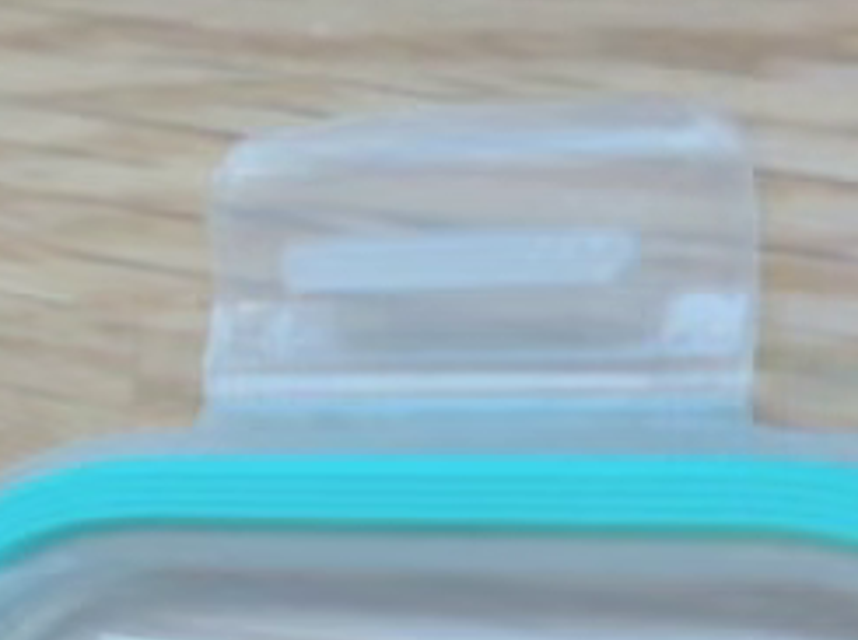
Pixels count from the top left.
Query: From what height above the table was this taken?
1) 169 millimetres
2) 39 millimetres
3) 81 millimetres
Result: 1)
